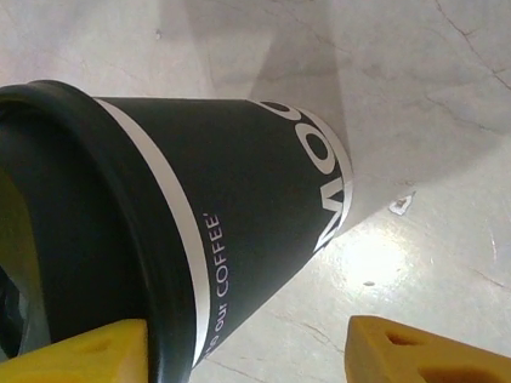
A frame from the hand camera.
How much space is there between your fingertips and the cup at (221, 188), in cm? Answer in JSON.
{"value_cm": 3.4}
